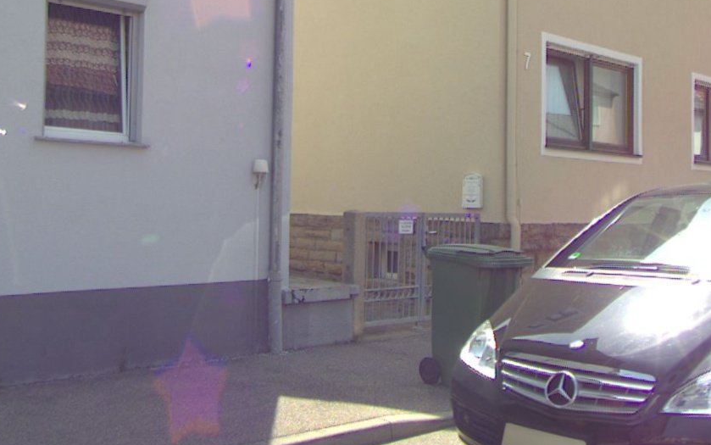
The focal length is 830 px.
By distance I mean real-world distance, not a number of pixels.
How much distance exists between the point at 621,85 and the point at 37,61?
9.34 meters

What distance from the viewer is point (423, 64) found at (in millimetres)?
10889

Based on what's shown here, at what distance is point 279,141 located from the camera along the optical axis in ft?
25.0

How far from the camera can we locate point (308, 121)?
1227 centimetres

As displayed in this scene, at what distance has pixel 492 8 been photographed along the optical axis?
33.4 feet

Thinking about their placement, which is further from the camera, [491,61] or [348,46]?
[348,46]

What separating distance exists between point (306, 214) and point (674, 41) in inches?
253

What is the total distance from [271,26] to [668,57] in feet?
27.3

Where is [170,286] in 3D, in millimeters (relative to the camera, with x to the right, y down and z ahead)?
(-1528, 516, 6814)

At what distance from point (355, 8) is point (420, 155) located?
233cm

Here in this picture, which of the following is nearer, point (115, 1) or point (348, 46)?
point (115, 1)

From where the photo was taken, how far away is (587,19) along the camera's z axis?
1172 cm

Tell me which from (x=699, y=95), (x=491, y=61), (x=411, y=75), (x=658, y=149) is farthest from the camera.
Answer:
(x=699, y=95)

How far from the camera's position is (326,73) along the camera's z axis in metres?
12.0

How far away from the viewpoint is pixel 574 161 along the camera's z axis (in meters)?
11.6

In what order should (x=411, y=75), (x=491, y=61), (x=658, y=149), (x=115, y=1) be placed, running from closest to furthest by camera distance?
(x=115, y=1), (x=491, y=61), (x=411, y=75), (x=658, y=149)

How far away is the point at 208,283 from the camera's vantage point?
705cm

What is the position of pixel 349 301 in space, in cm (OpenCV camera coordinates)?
(-8, 74, 839)

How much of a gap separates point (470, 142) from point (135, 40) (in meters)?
5.04

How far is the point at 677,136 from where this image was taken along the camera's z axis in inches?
547

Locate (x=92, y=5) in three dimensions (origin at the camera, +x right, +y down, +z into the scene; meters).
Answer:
(-2.17, -1.72, 6.59)

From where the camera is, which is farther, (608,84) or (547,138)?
(608,84)

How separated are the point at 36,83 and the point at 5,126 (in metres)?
0.39
